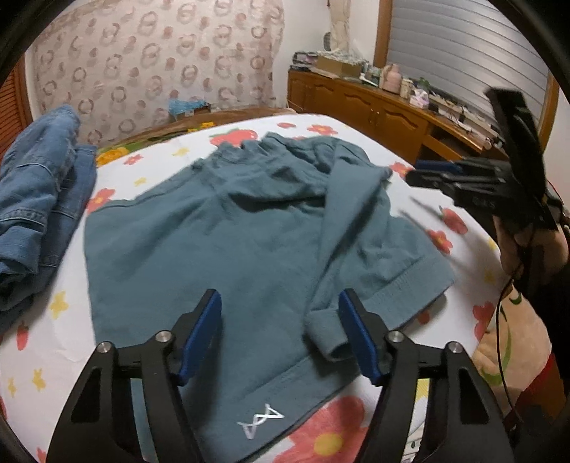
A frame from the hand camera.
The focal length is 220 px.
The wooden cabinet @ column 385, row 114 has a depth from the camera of 111.7 centimetres.
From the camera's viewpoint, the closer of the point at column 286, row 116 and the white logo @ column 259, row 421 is the white logo @ column 259, row 421.
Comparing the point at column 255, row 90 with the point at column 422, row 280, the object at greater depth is the point at column 255, row 90.
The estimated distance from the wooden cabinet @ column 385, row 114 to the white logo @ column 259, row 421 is 152.5 centimetres.
